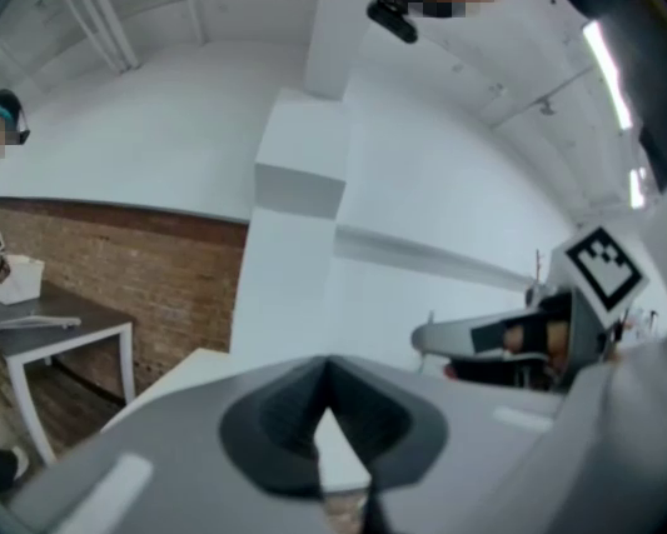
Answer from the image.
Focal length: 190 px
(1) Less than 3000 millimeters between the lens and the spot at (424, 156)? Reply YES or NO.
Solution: YES
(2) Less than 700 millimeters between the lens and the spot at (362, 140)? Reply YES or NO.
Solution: NO
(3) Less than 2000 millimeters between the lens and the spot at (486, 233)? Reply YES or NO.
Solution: YES
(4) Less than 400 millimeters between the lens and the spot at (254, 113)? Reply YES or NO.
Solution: NO
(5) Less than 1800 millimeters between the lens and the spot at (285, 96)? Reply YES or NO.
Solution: YES
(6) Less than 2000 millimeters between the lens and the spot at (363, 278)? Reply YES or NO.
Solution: YES
